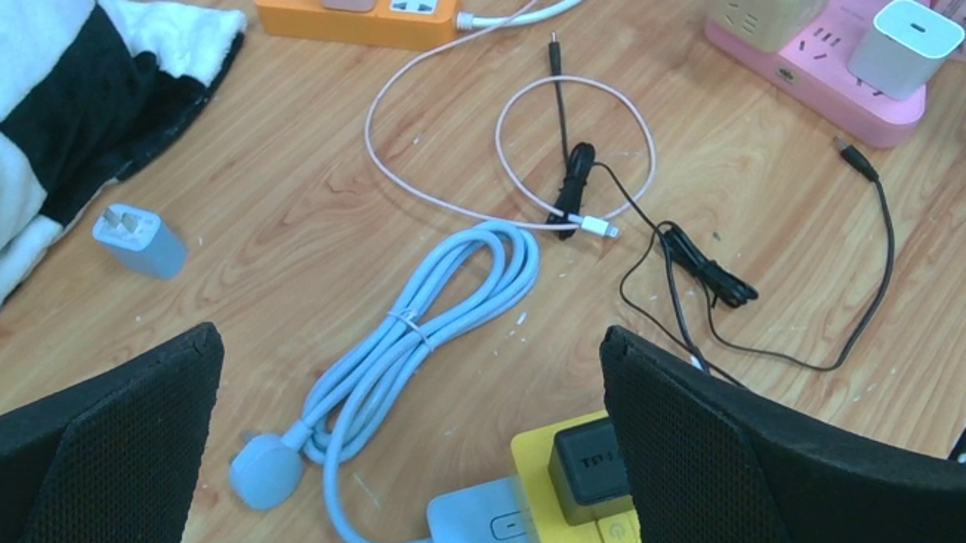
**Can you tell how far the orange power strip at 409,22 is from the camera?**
~46.9 centimetres

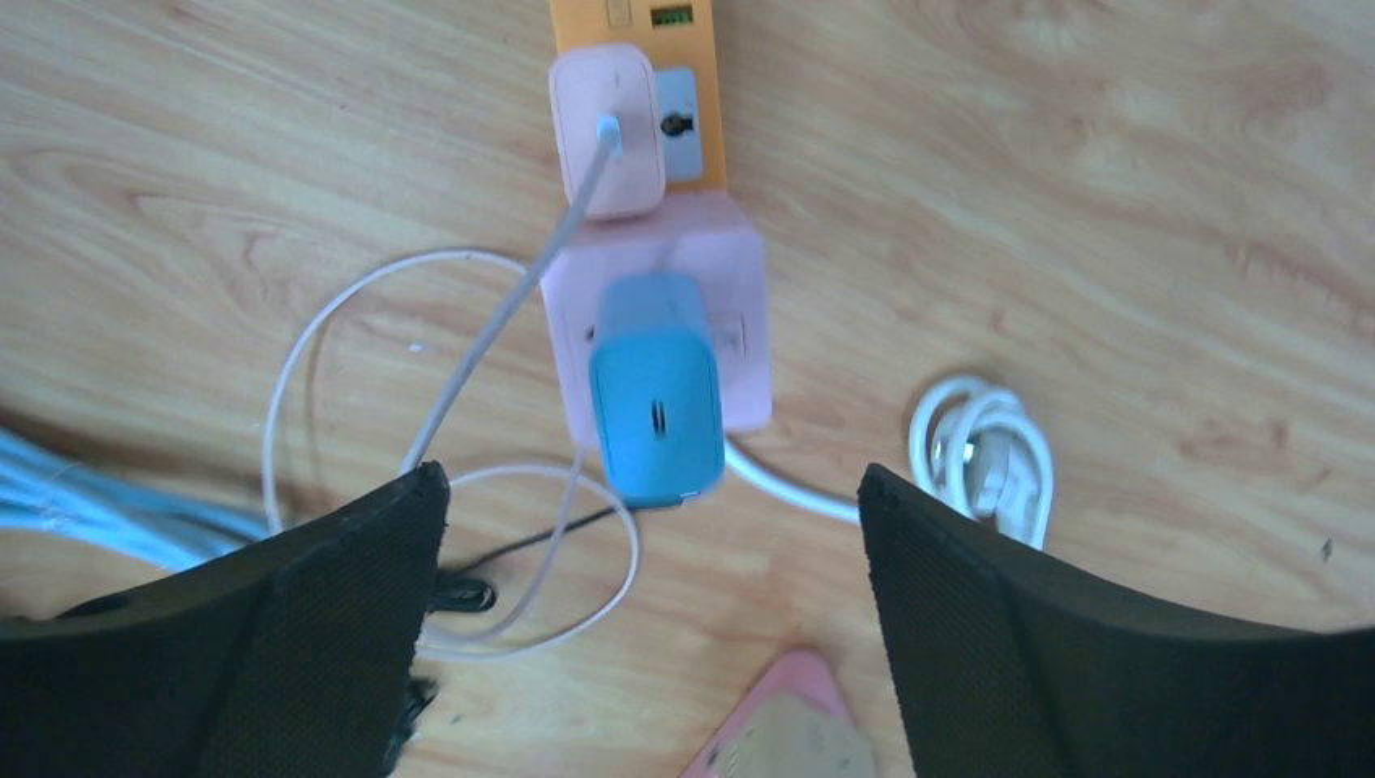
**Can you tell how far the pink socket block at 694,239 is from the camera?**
~18.2 centimetres

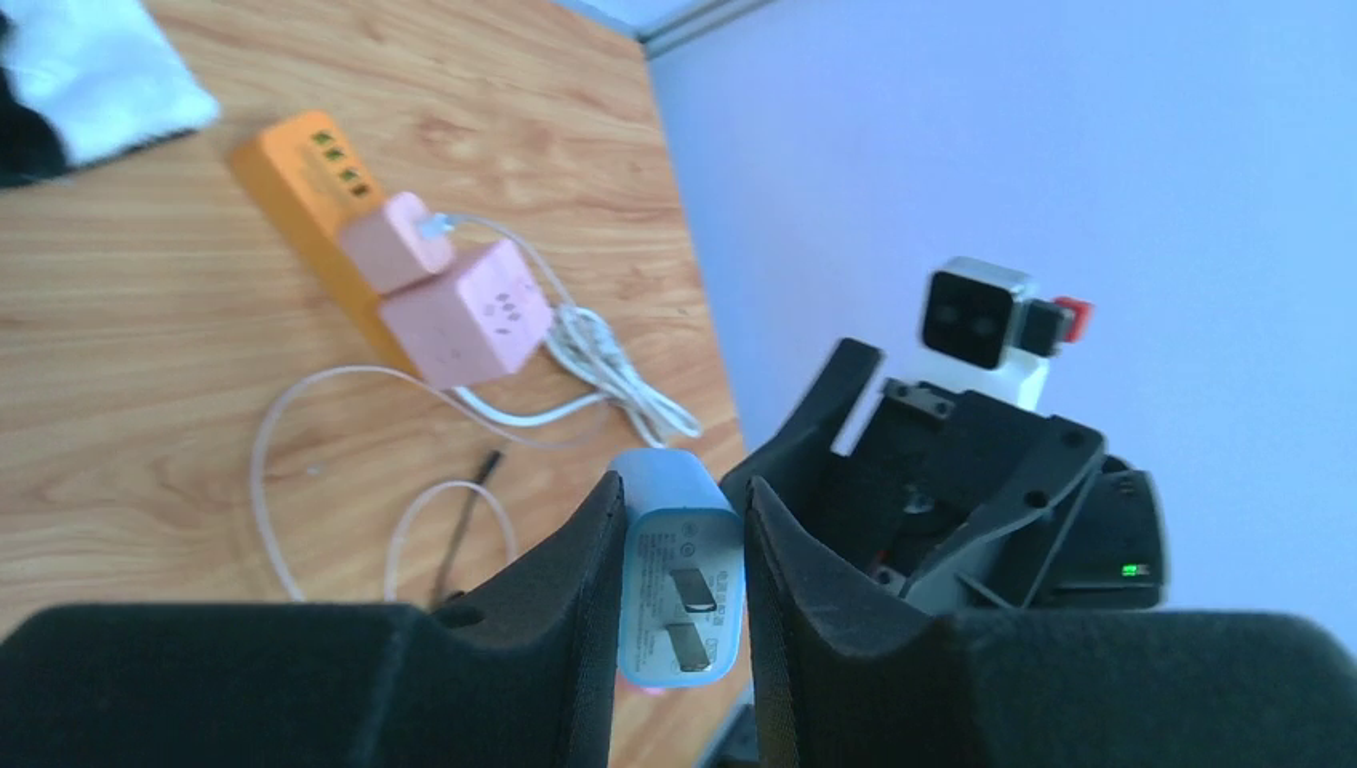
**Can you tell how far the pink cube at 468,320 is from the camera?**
~35.8 centimetres

